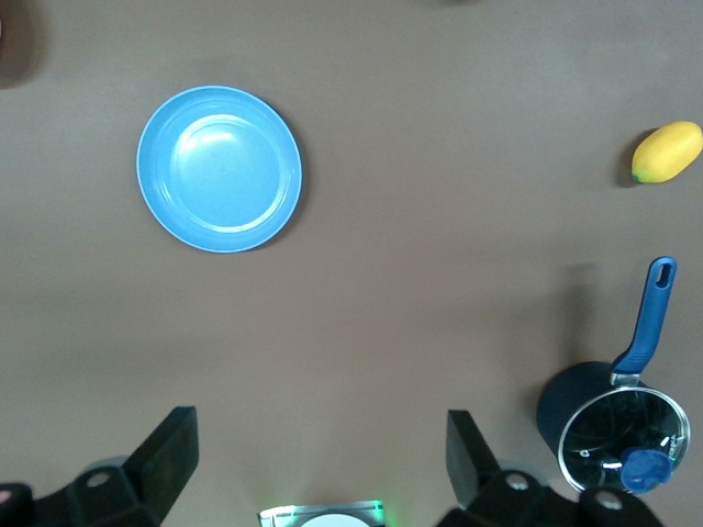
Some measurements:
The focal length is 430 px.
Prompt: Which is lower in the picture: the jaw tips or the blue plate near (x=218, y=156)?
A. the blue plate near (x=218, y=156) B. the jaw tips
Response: B

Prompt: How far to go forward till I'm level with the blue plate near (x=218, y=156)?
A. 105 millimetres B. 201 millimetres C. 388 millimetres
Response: C

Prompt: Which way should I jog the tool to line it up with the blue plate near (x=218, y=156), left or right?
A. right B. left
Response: B

